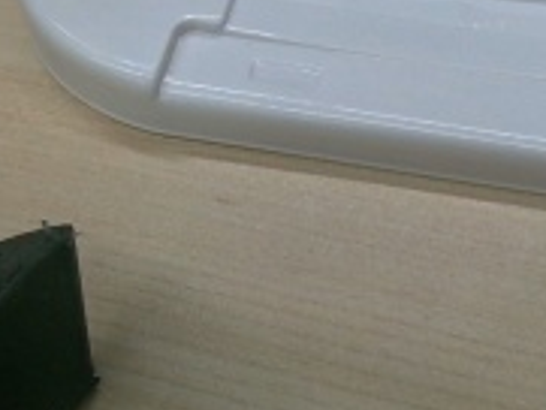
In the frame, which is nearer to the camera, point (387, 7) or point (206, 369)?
point (206, 369)

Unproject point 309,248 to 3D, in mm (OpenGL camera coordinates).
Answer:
(6, -7, -105)

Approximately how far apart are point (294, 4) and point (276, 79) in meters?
0.02

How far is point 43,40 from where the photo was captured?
0.12 meters

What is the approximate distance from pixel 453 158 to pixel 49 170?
0.07 metres

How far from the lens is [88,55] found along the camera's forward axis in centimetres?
11.1

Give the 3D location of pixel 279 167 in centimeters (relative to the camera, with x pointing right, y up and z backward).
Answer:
(0.1, 0.6, -11.2)

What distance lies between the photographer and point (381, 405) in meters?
0.09

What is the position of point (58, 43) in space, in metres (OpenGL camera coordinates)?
(-0.035, 0.027, -0.113)

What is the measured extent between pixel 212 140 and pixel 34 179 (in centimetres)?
3.1

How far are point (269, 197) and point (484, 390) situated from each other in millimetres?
45

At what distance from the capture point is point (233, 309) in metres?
0.10

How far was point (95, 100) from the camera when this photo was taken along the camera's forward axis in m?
0.12

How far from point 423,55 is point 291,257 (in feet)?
0.13

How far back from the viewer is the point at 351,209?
10.7 centimetres

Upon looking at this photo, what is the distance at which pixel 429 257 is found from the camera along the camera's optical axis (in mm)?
102

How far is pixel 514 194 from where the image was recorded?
105 mm

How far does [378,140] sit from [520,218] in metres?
0.03

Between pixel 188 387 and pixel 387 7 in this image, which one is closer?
pixel 188 387

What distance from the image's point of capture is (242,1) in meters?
0.12
